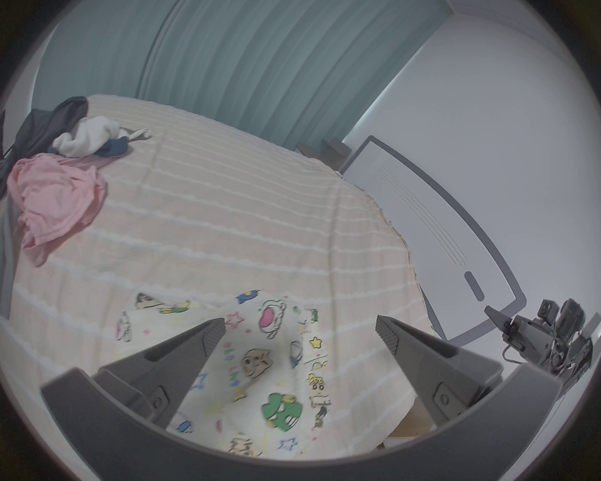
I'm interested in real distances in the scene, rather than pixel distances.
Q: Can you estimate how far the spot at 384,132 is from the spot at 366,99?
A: approximately 46.8 cm
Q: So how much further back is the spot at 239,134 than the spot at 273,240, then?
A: approximately 41.4 cm
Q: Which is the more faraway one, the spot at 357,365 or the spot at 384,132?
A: the spot at 384,132
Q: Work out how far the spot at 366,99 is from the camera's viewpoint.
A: approximately 113.3 cm
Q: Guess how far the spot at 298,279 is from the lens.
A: approximately 36.2 cm
